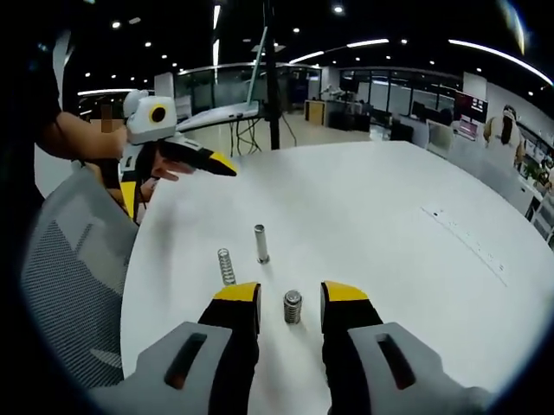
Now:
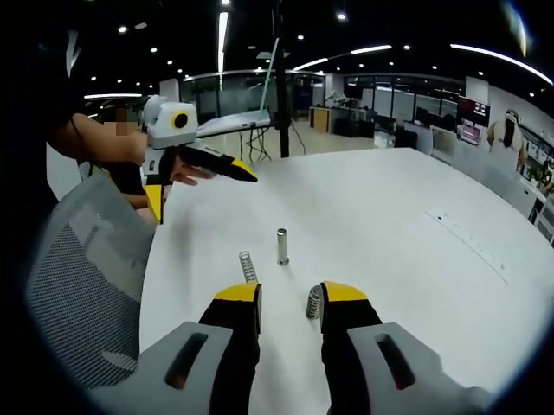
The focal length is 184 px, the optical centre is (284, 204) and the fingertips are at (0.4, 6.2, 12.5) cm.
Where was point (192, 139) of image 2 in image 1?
[171, 133]
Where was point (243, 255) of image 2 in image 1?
[222, 252]
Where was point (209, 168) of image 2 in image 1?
[189, 162]
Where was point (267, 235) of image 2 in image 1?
[249, 231]
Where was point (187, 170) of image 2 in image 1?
[168, 166]
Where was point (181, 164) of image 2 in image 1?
[162, 159]
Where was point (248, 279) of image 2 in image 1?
[225, 277]
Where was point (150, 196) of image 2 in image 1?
[124, 194]
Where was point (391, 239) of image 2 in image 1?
[384, 236]
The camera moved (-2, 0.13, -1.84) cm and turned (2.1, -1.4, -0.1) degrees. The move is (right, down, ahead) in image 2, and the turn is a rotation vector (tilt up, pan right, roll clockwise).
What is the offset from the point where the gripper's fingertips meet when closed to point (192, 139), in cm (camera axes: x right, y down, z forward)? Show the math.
In image 1: (171, 133)
Lens distortion: too large to triangulate
Depth by eye ≈ 23.9 cm
Right of the camera ≈ -13.8 cm
Down from the camera ≈ -9.7 cm
Offset = (right, down, depth) − fingertips = (-13.8, -9.7, 23.9) − (0.4, 6.2, 12.5) = (-14.2, -15.9, 11.4) cm
If I closed now, would that point be between the fingertips? no
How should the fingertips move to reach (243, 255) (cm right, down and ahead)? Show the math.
In image 1: (222, 252)
Lens distortion: too large to triangulate
Depth by eye ≈ 25.5 cm
Right of the camera ≈ -5.9 cm
Down from the camera ≈ 7.5 cm
Offset = (right, down, depth) − fingertips = (-5.9, 7.5, 25.5) − (0.4, 6.2, 12.5) = (-6.3, 1.3, 13.0) cm
If I closed now, would that point be between the fingertips? no
